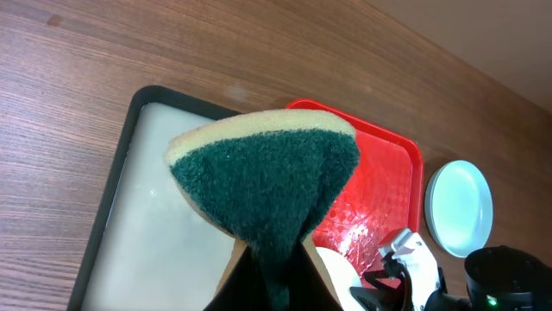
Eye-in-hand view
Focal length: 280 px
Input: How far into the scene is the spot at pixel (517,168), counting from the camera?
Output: 67.0 cm
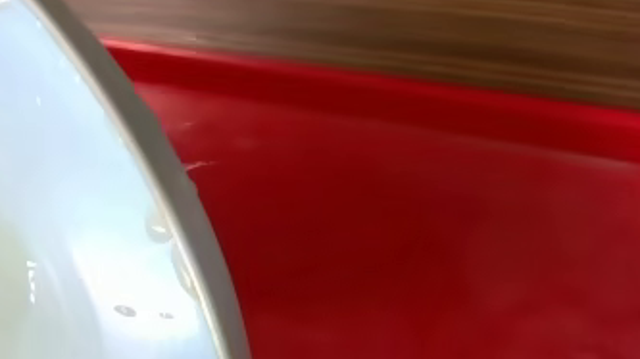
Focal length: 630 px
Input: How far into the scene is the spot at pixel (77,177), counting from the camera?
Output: 9.5 cm
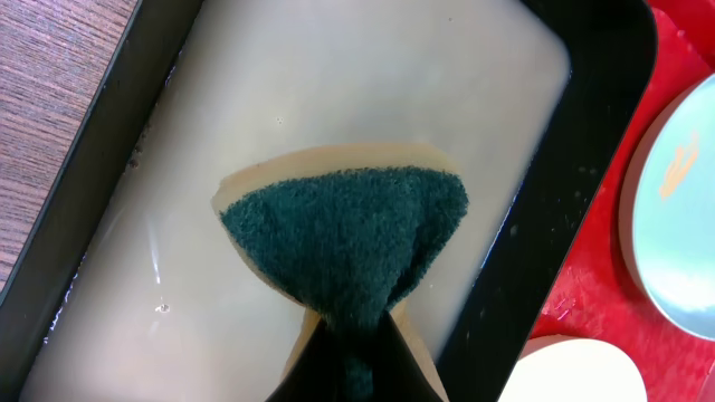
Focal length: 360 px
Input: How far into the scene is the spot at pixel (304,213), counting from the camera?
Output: 7.6 cm
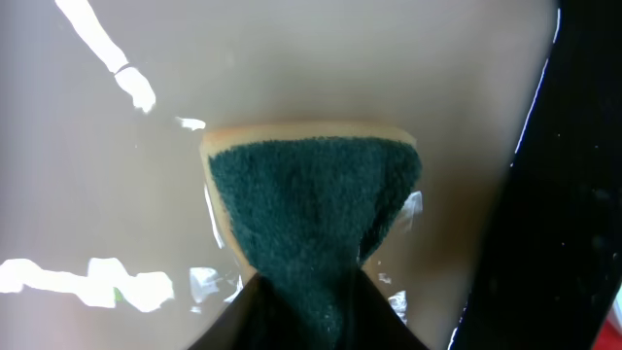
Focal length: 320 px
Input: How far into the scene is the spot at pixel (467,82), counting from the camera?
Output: 10.2 cm
